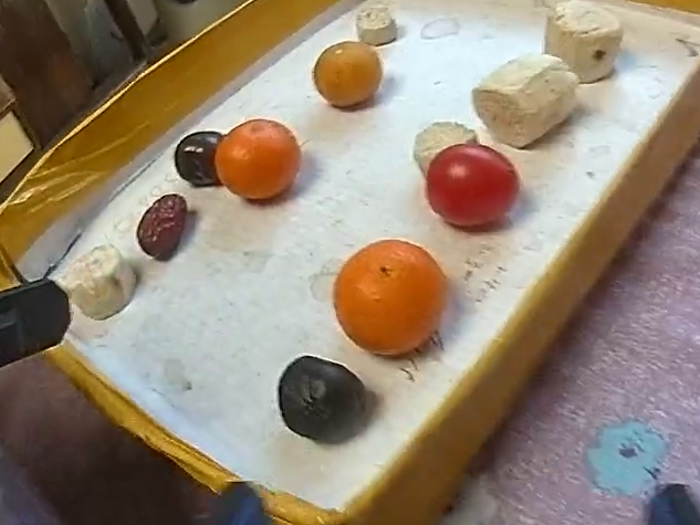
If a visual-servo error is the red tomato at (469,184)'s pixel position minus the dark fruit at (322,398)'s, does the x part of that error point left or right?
Right.
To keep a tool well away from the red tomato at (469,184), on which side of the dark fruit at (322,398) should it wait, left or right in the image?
Left.
